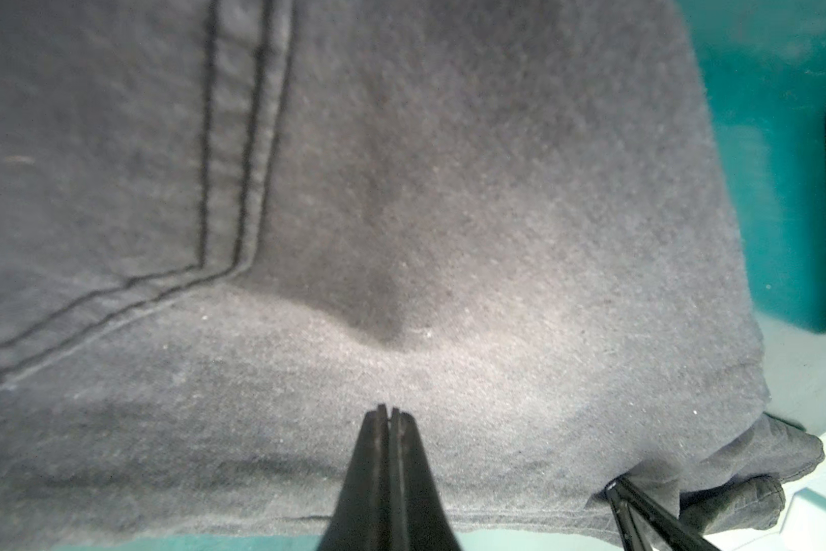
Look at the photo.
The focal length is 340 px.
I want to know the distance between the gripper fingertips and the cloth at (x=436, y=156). Around 7.2 cm, I'd say.
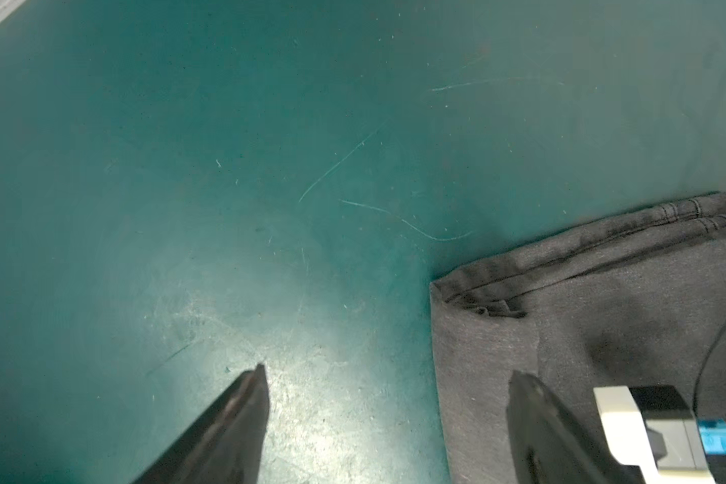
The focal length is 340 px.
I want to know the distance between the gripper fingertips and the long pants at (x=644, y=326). Around 28.7 cm, I'd say.
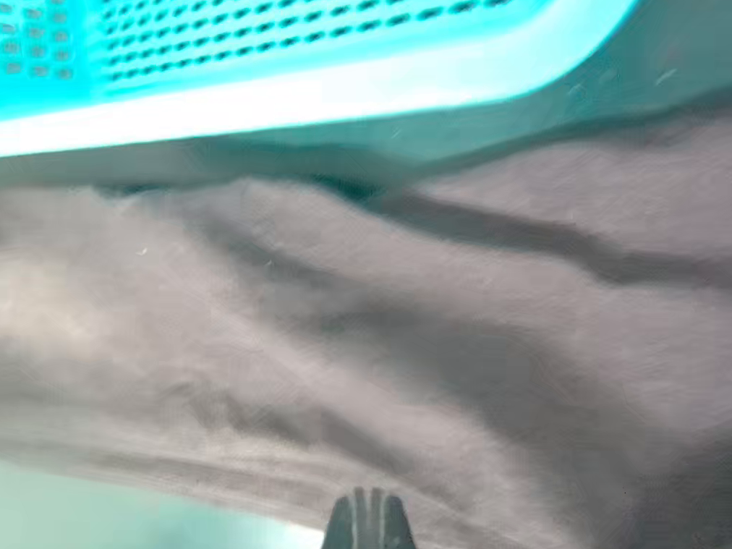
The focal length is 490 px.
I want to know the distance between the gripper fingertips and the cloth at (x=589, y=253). Around 14.9 cm, I'd say.
